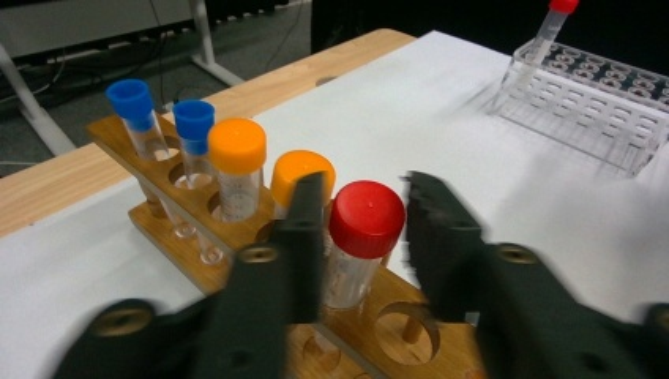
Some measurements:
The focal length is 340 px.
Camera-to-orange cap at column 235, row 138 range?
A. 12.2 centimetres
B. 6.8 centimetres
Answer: A
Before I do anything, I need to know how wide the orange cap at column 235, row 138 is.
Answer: 2.0 centimetres
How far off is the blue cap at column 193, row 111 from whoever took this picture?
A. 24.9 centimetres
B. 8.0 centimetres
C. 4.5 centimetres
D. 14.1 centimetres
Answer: D
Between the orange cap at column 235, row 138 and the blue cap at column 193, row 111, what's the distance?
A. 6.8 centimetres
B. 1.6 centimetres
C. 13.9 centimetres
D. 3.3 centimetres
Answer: D
